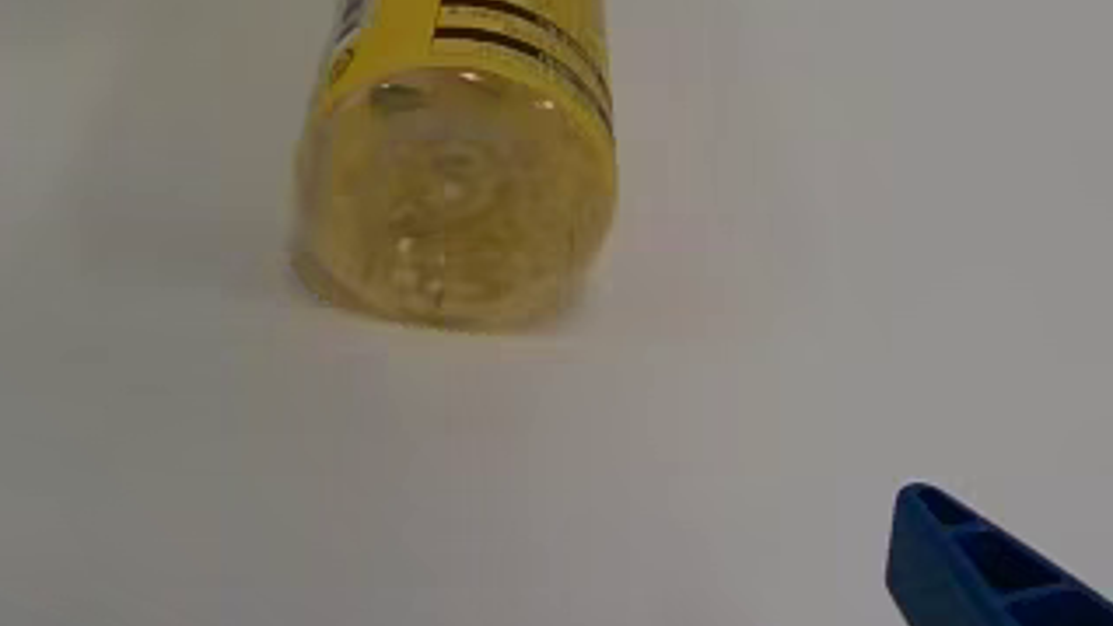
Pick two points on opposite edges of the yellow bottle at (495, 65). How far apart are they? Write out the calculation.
Actual size ≈ 5.7 cm
Opposite edges: (336, 25), (611, 94)
Size in pixels = √((611 − 336)² + (94 − 25)²) = 284 px
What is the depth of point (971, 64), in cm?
40.0
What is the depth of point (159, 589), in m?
0.229
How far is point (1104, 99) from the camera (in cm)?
38.8
